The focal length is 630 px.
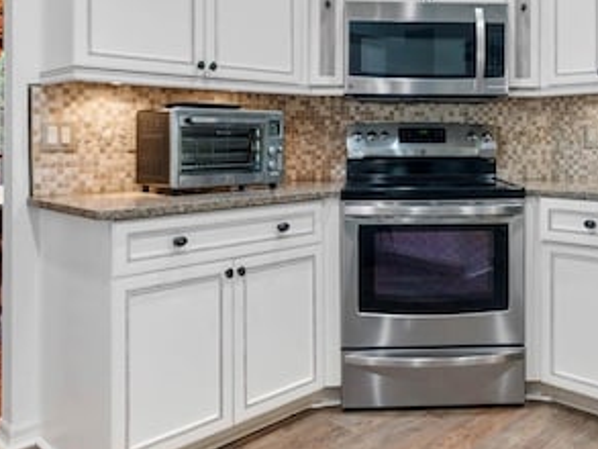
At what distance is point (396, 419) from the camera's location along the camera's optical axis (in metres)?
2.71

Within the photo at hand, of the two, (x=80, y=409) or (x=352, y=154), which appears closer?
(x=80, y=409)

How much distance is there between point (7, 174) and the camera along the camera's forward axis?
8.63 feet

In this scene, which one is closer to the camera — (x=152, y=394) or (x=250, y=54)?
(x=152, y=394)

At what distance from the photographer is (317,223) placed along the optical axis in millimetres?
2714

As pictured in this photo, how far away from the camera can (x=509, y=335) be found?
268 centimetres

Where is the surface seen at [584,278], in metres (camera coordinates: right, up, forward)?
(1.19, -0.23, 2.49)

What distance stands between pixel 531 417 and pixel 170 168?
5.88ft

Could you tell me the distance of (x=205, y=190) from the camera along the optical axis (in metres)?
2.67

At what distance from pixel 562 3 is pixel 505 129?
74 cm

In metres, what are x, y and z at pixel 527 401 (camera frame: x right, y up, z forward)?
(1.03, -0.78, 2.76)

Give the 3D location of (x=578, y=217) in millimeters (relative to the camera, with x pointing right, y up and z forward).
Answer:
(1163, 25, 2462)

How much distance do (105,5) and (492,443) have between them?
2195 millimetres

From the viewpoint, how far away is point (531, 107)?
3146mm

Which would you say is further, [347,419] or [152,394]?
[347,419]

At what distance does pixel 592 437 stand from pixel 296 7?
224cm

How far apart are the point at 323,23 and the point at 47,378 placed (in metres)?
1.86

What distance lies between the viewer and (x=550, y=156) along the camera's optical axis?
3134 mm

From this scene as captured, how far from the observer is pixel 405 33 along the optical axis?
2.82 m

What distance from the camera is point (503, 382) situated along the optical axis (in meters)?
2.69

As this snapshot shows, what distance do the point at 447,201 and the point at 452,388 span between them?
0.81 m
